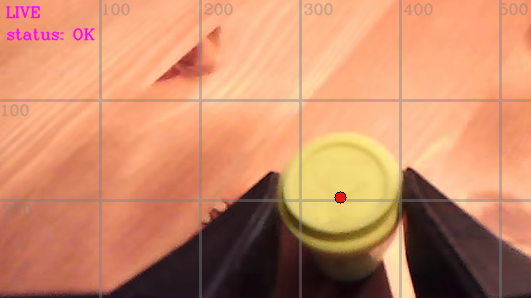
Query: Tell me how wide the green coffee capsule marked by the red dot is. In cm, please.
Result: 2.9 cm.
